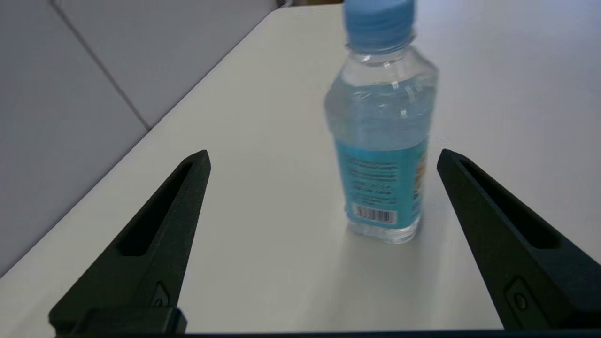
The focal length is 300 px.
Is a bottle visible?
yes

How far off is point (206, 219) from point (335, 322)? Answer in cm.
16.1

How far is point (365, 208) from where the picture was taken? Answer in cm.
21.3

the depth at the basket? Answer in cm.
can't see any basket

